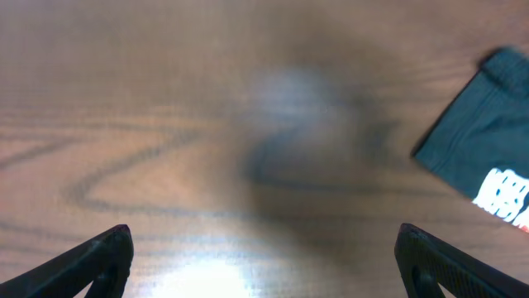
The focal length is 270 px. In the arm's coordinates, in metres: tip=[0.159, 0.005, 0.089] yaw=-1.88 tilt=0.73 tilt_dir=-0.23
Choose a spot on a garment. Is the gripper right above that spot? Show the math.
Garment: at (473, 150)
Going straight down, the gripper lands at: (271, 237)
Offset right in the picture ≈ 0.148 m
Offset up in the picture ≈ 0.063 m
Picture right, in the arm's axes = (cos(yaw), sin(yaw)) = (cos(-1.88), sin(-1.88)) = (-0.304, -0.953)
Picture up, in the arm's axes = (-sin(yaw), cos(yaw)) = (0.953, -0.304)
Move = offset right × picture right + offset up × picture up = 0.148 × (-0.304, -0.953) + 0.063 × (0.953, -0.304) = (0.015, -0.160) m
Goal = tip + move = (0.159, 0.005) + (0.015, -0.160) = (0.174, -0.155) m
Length of the move = √(0.015² + (-0.160)²) = 0.161 m
Lined up (within 0.02 m)? 0.161 ≥ 0.02, so no
